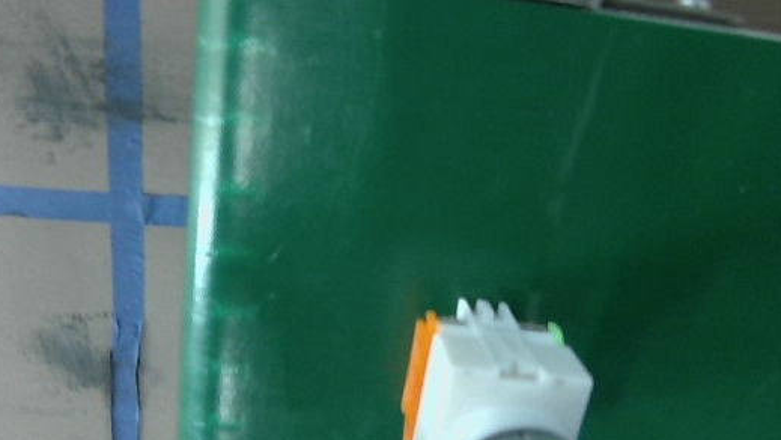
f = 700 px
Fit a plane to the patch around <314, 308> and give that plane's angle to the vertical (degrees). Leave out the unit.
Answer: 90
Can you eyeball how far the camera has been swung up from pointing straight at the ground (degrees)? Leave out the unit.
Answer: 20
